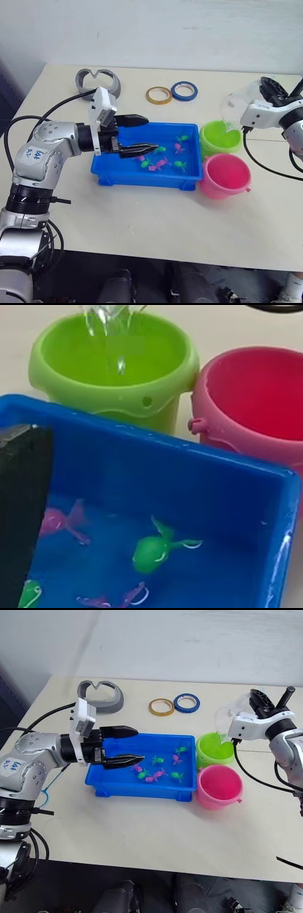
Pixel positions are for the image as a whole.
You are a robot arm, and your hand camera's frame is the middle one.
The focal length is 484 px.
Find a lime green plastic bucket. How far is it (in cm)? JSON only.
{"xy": [112, 365], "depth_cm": 34.8}
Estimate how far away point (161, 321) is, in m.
0.33
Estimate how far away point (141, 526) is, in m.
0.29
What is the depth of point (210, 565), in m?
0.27
